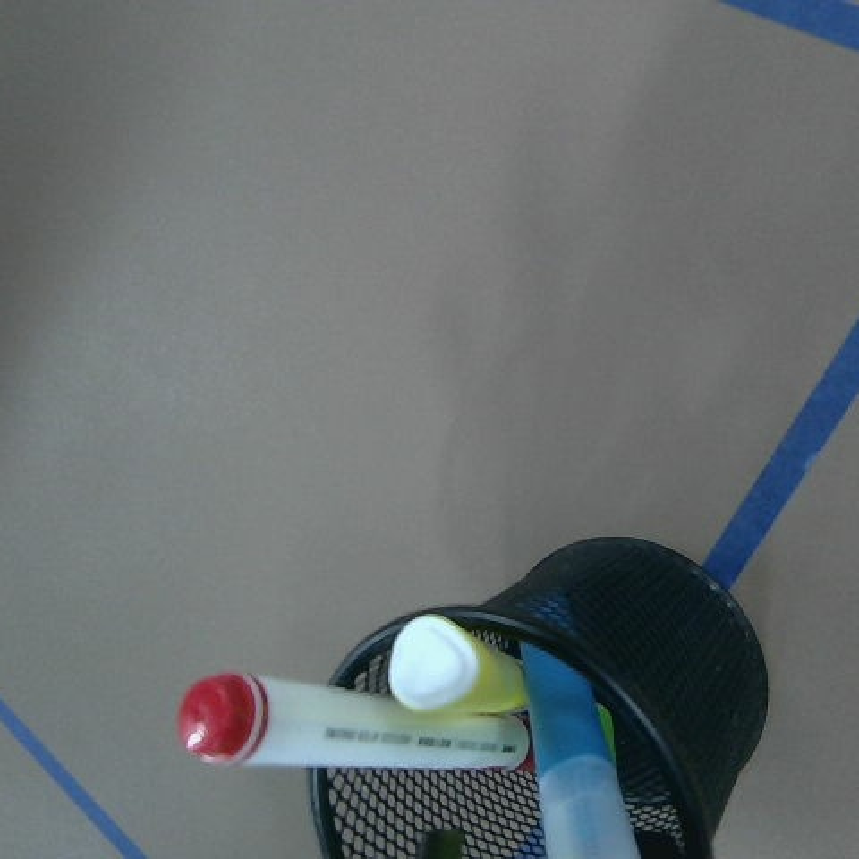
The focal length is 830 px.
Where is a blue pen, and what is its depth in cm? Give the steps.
Location: (582, 800)
Endpoints: (536, 756), (607, 748)
Size in the image = sqrt((607 - 536)^2 + (756 - 748)^2) = 71 px
True size ≈ 1.2 cm
Depth = focal length * true size / size in the image = 830 * 1.2 / 71 = 14.0 cm
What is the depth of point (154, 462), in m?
0.337
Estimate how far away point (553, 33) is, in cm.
24.8
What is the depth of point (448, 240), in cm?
26.9
